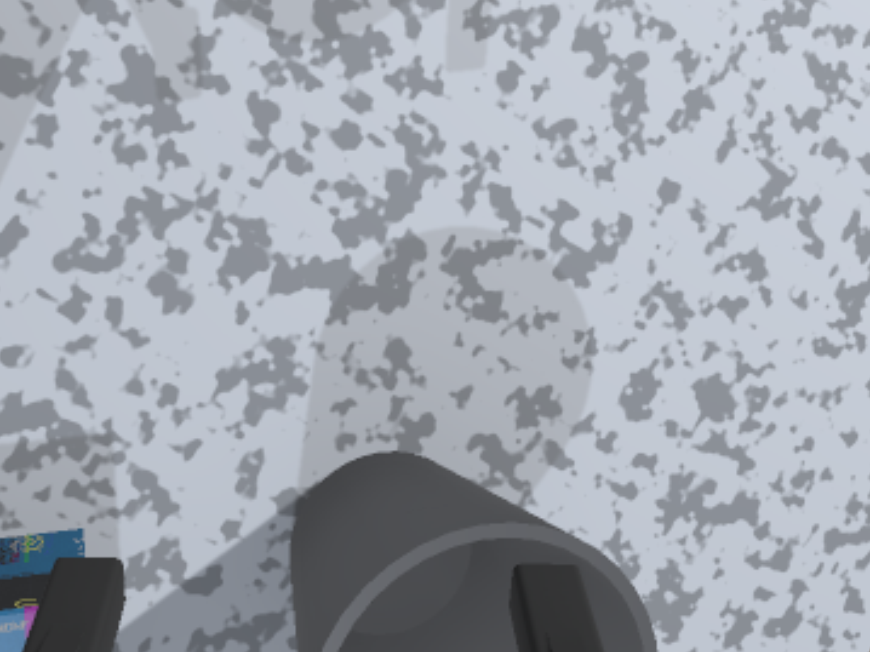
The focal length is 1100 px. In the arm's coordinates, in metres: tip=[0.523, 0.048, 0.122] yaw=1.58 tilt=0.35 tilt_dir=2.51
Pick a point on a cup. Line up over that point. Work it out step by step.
Cup: at (437, 641)
Spot straight below the gripper: (220, 375)
Gap right in the picture ≈ 0.055 m
Gap up in the picture ≈ -0.069 m
Picture right, in the arm's axes = (cos(yaw), sin(yaw)) = (cos(1.58), sin(1.58)) = (-0.009, 1.000)
Picture up, in the arm's axes = (-sin(yaw), cos(yaw)) = (-1.000, -0.009)
Move = gap right × picture right + gap up × picture up = 0.055 × (-0.009, 1.000) + (-0.069) × (-1.000, -0.009) = (0.069, 0.056) m
Target = tip + move = (0.523, 0.048) + (0.069, 0.056) = (0.592, 0.104) m
Distance to move = √(0.069² + 0.056²) = 0.089 m
Already lined up (within 0.02 m)? 0.089 ≥ 0.02, so no
